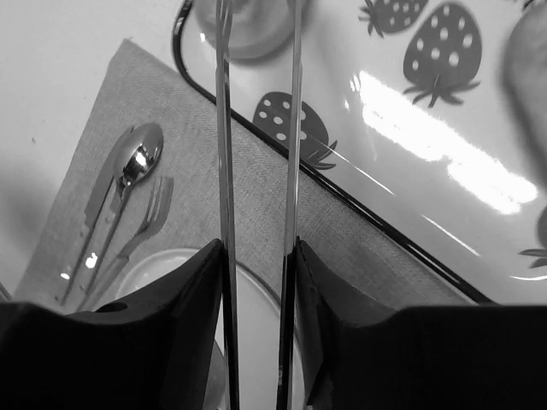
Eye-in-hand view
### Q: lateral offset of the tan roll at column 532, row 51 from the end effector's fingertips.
Measured left/right from the fingertips, the tan roll at column 532, row 51 sits 14.0 cm to the right.

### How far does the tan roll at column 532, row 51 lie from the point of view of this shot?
From the lens, the tan roll at column 532, row 51 is about 17.3 cm away.

